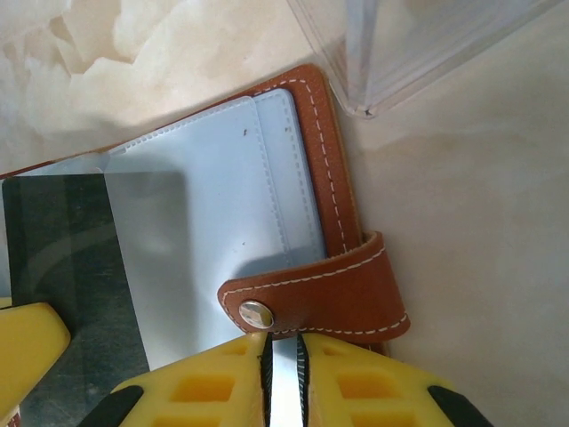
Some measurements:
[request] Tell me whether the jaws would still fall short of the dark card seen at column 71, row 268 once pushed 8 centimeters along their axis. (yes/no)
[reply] No
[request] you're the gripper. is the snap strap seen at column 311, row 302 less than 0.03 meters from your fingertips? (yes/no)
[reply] Yes
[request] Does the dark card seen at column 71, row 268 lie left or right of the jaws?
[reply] I'm going with left.
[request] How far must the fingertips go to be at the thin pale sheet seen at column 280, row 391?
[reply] I estimate 15 millimeters.
